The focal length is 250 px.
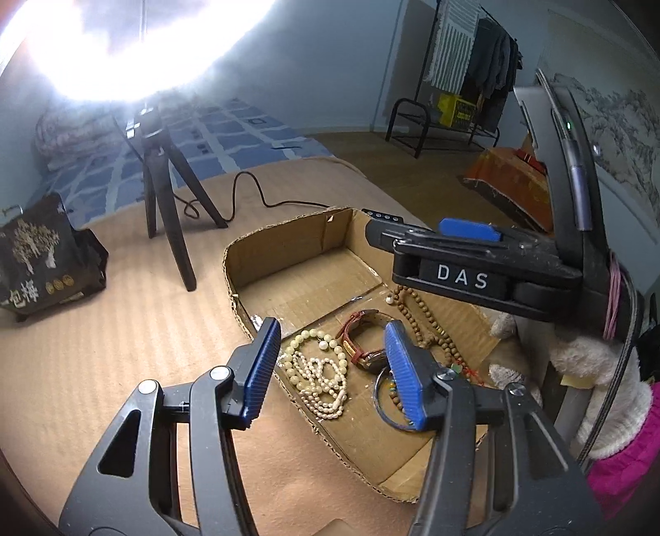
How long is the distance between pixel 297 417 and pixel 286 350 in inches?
2.49

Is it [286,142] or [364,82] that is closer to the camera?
[286,142]

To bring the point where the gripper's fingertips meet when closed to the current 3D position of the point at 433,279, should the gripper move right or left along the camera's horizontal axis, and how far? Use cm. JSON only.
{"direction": "right", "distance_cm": 4.5}

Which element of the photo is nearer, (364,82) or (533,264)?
(533,264)

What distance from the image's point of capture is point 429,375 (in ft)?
0.25

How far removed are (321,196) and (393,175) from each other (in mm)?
1050

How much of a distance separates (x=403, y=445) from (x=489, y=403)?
154mm

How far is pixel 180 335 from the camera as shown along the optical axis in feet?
0.71

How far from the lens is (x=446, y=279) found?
0.10 metres

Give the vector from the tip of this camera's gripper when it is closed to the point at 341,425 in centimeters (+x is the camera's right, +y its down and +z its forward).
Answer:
(0.9, 10.3, 4.8)

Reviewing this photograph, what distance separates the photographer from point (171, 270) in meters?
0.27

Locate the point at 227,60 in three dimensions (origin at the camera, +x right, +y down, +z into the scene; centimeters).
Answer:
(-57.7, -110.9, 100.4)

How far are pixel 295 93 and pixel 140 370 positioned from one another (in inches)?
67.24

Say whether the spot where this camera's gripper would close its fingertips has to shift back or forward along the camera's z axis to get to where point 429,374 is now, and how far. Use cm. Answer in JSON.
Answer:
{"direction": "back", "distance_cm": 5.4}

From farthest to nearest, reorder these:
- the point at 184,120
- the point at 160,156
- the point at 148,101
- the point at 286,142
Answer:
the point at 184,120
the point at 286,142
the point at 160,156
the point at 148,101

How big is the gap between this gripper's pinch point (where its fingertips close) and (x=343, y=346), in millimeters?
111

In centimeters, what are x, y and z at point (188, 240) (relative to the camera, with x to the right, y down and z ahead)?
(-19.8, -2.8, 31.4)

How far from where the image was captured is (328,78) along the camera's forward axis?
4.676 ft

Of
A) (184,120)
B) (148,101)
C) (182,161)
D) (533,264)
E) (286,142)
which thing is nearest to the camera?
(533,264)

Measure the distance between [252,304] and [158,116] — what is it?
223mm

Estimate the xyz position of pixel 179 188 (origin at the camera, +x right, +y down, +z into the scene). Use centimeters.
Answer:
(-28.3, -13.3, 40.2)

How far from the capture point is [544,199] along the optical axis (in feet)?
3.36

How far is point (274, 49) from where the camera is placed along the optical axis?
3.595ft

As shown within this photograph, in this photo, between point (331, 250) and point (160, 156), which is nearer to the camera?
point (160, 156)

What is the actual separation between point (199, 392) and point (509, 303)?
4.57 inches

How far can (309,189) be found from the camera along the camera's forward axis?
1.456 feet

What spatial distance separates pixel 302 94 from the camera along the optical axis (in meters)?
1.43
